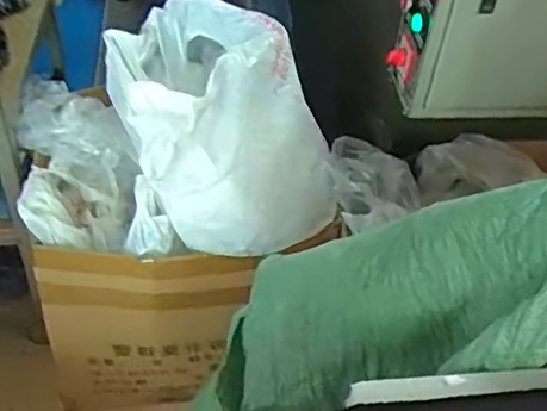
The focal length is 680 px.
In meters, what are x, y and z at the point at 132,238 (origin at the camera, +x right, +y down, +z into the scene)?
(-0.257, 0.061, 1.242)

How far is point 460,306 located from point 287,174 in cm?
59.2

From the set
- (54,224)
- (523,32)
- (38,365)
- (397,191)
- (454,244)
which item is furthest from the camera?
(38,365)

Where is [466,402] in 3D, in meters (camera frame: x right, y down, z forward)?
(0.160, 0.163, 0.559)

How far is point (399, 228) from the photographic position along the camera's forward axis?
0.721 m

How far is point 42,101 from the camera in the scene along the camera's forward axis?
49.76 inches

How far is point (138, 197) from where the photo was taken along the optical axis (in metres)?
1.197

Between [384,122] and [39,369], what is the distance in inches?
38.79

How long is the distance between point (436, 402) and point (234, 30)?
904mm

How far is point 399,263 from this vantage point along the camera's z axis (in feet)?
2.355

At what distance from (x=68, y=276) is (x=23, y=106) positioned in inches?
12.84

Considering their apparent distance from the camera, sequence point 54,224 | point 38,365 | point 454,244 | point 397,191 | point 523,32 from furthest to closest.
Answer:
point 38,365, point 397,191, point 54,224, point 523,32, point 454,244

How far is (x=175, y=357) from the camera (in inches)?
56.82

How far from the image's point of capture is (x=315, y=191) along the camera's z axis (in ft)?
4.171

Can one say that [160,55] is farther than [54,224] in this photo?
Yes

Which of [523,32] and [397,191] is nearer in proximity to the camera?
[523,32]

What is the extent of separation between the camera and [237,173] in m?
1.021

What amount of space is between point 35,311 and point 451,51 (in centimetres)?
107.3

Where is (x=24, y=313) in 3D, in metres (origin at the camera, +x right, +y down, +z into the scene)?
(-0.572, 0.249, 1.569)

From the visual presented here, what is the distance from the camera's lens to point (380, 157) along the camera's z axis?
1.351 m

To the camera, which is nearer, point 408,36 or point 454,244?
point 454,244

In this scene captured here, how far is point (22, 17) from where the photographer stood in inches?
51.84

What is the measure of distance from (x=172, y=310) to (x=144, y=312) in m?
0.053
